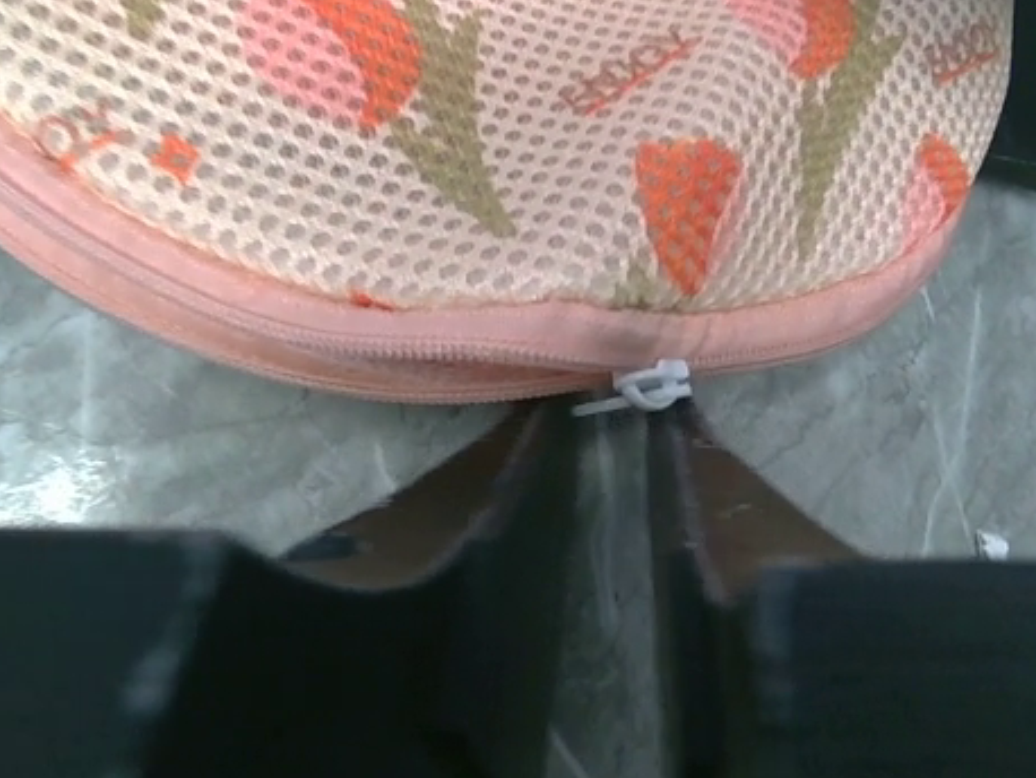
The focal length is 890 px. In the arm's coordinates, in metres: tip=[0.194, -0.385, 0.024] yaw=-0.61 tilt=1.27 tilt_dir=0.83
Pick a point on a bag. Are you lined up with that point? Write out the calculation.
Bag: pixel (406, 66)
Spot straight below the gripper: (610, 386)
Offset right in the picture ≈ -0.041 m
Offset up in the picture ≈ 0.034 m
Picture right, in the arm's axes = (cos(yaw), sin(yaw)) = (cos(-0.61), sin(-0.61)) = (0.820, -0.573)
Picture up, in the arm's axes = (-sin(yaw), cos(yaw)) = (0.573, 0.820)
Move = offset right * picture right + offset up * picture up = -0.041 * (0.820, -0.573) + 0.034 * (0.573, 0.820) = (-0.014, 0.051) m
New position = tip + move = (0.194, -0.385) + (-0.014, 0.051) = (0.180, -0.334) m
Distance to move = sqrt((-0.014)^2 + 0.051^2) = 0.053 m
Lined up (within 0.02 m)? 0.053 >= 0.02, so no
